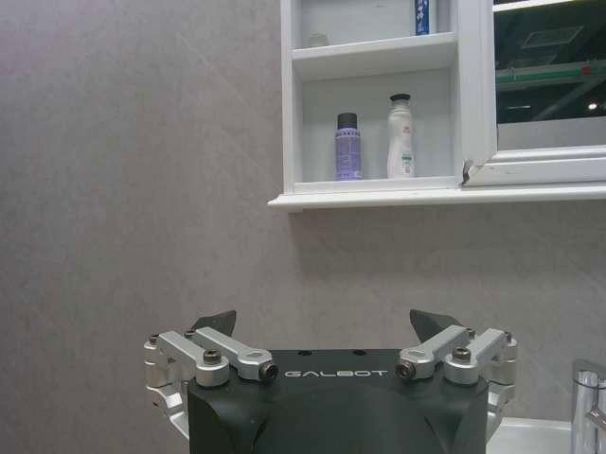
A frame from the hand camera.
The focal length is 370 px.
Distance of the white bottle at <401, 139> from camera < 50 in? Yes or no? yes
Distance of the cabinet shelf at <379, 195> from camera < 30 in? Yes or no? yes
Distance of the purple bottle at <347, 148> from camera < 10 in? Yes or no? no
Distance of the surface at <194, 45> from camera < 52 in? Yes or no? yes
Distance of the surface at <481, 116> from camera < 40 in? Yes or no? yes
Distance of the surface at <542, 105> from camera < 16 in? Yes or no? no
